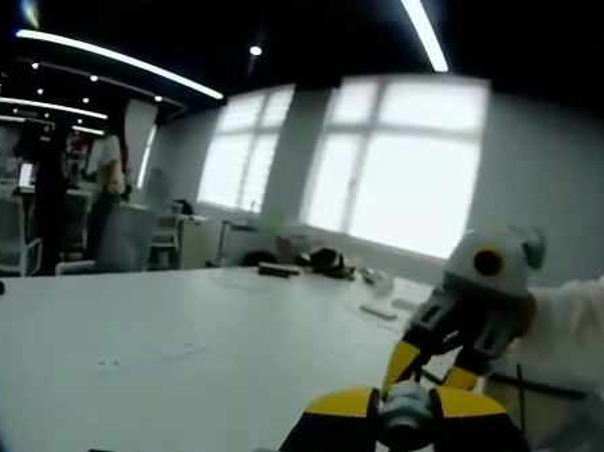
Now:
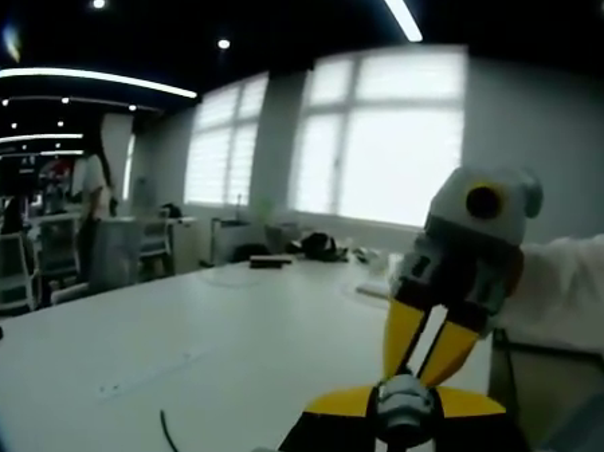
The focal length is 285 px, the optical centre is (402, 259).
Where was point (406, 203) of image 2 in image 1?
[416, 230]
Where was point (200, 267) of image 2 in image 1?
[207, 266]
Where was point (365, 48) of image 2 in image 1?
[391, 73]
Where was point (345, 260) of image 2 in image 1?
[351, 279]
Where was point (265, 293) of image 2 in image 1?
[270, 299]
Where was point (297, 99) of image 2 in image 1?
[320, 115]
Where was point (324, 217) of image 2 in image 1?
[334, 235]
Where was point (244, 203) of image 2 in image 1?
[257, 210]
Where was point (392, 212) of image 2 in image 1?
[401, 238]
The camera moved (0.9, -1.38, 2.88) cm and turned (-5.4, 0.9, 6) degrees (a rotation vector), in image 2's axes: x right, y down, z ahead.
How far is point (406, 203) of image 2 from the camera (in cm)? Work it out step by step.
Same point in image 1: (416, 230)
Lens distortion: small
With the camera's turn undone = (416, 230) rotated by (5.4, -0.9, -6) degrees = (407, 201)
Parallax in y = 201 - 203 = -2 px, too small to triangulate
Estimated depth ≈ 245.2 cm
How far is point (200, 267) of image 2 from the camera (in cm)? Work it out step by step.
Same point in image 1: (207, 266)
Lens distortion: too large to triangulate
Estimated depth ≈ 279.5 cm
